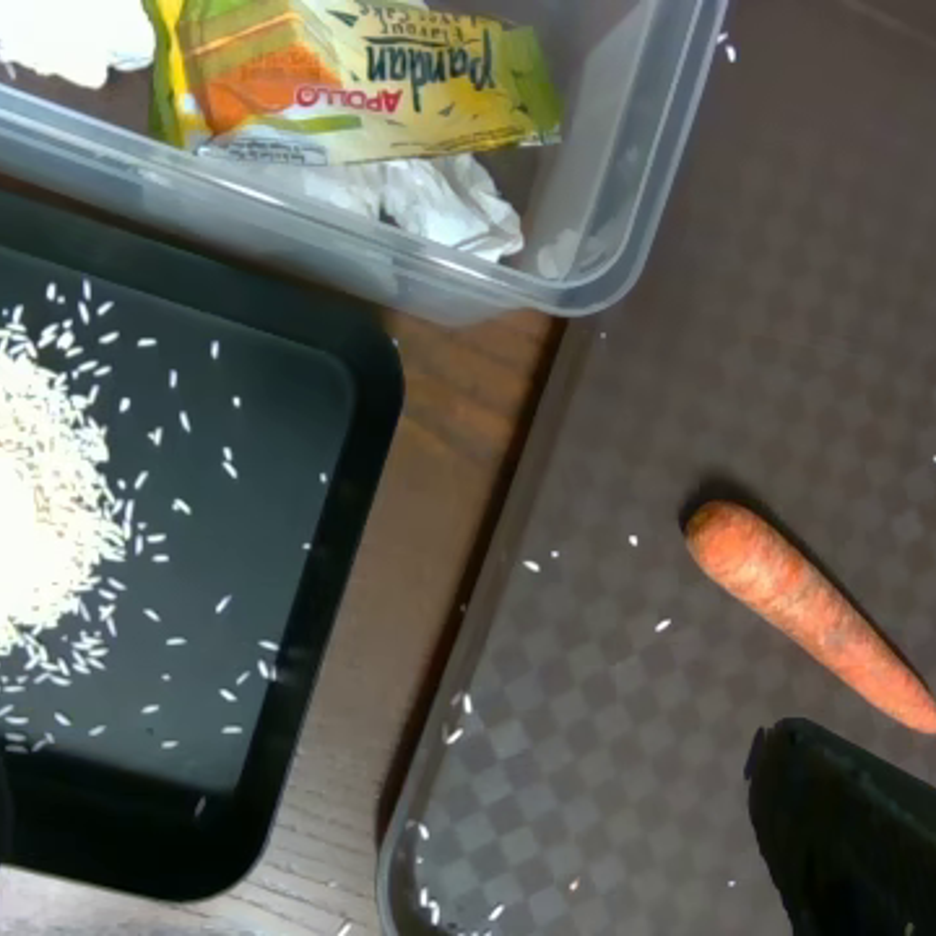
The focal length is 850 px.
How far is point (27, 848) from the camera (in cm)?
25.6
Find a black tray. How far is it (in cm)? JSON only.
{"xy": [144, 817], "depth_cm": 28.4}
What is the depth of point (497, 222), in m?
0.29
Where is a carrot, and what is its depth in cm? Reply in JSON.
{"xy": [750, 560], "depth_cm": 29.0}
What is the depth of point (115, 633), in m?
0.28
